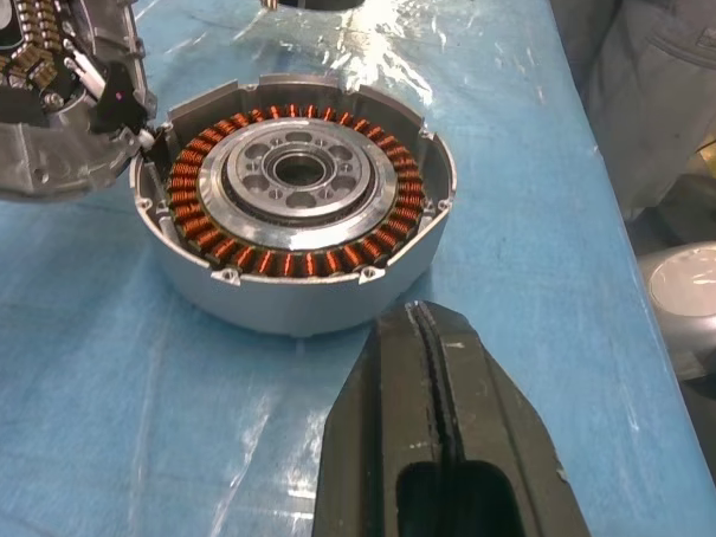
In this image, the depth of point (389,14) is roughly 276 mm.
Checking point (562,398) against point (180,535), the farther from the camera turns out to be point (562,398).
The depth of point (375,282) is 121 mm.
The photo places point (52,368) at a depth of 124 mm.
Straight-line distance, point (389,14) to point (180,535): 278 mm.
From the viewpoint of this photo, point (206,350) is 133 mm away.
